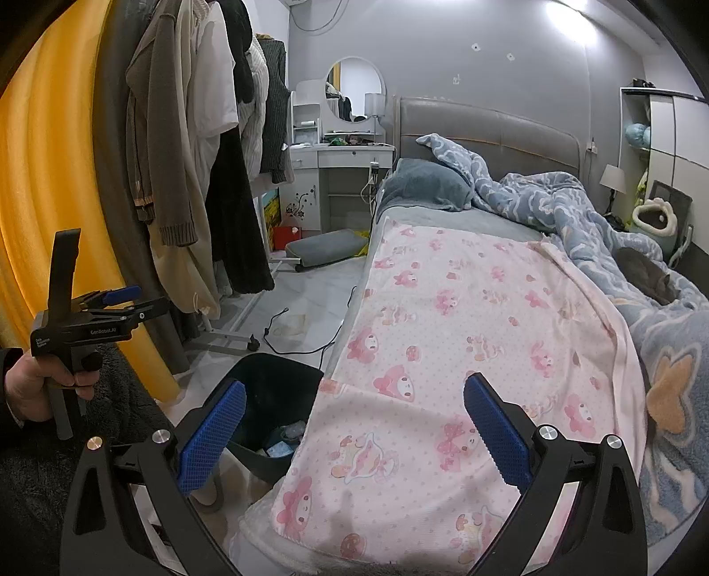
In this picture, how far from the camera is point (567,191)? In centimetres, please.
About 118 cm.
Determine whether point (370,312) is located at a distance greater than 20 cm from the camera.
yes
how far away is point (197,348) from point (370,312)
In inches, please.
My estimate is 34 in.
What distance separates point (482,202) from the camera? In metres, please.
Maybe 1.09 m.
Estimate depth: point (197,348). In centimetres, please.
97 cm, roughly.
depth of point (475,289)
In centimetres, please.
Maybe 49 cm.
